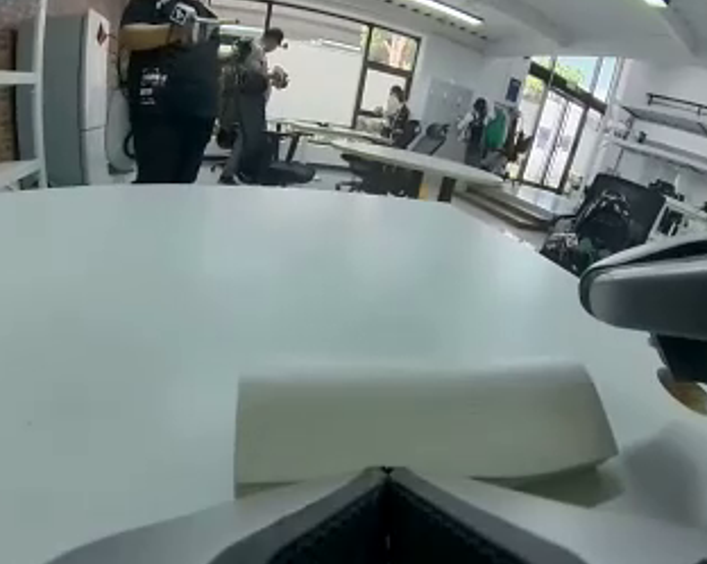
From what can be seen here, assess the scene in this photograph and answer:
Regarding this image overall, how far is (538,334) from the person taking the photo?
0.825 ft

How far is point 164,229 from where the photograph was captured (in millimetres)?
330

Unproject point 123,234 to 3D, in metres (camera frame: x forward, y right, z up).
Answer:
(0.307, -0.227, 0.049)

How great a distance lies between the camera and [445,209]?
591 mm

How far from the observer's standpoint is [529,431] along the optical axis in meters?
0.127

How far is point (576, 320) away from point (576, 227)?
1812 mm

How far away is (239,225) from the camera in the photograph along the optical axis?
36.8 centimetres

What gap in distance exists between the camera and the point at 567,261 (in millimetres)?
1695

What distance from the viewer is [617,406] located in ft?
0.587

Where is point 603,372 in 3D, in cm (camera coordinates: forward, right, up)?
(21.2, 18.7, -6.7)

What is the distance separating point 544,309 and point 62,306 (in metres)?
0.390

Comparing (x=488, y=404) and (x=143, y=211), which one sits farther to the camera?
(x=143, y=211)

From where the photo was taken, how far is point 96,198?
391 millimetres

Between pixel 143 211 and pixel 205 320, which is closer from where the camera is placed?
pixel 205 320

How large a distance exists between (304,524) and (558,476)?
0.127m

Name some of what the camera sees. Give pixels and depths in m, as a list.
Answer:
- case [424,420]: 0.127 m

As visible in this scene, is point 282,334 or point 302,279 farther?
point 302,279

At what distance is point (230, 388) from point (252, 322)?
60mm
